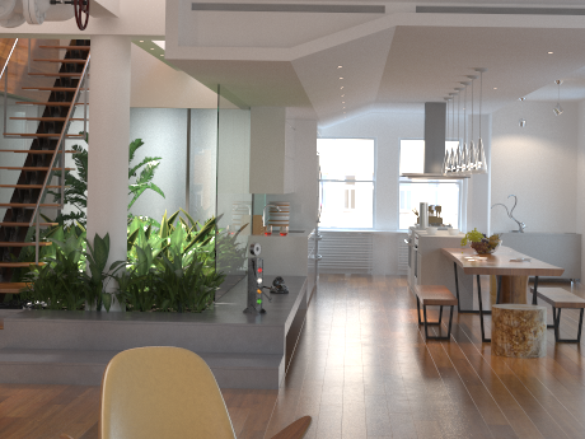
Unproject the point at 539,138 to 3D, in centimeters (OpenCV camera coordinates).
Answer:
(376, -124, 1701)

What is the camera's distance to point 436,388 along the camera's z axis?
791cm

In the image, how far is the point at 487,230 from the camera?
1738cm

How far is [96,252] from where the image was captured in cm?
897

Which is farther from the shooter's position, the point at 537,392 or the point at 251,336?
the point at 251,336

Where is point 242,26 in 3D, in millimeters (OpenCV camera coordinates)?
(-356, -1370, 7953)

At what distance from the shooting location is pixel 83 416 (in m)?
6.84

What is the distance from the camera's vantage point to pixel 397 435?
6.42 meters

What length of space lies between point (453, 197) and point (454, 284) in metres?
5.07

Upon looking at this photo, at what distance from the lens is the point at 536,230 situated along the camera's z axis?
672 inches

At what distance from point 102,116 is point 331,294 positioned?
236 inches

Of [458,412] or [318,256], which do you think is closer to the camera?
[458,412]

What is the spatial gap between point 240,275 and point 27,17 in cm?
700

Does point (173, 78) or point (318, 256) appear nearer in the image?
point (173, 78)

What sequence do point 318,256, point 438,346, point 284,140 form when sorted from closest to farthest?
1. point 438,346
2. point 284,140
3. point 318,256

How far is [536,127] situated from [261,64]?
976 cm

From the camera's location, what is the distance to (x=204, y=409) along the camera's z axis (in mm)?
4580

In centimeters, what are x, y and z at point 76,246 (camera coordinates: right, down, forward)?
(-176, 21, 929)

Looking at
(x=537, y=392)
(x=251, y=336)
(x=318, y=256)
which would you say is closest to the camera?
(x=537, y=392)

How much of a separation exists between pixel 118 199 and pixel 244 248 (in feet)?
11.5

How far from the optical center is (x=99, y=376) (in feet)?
25.8

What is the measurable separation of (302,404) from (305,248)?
5459mm

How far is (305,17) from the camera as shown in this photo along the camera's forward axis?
7.93 metres
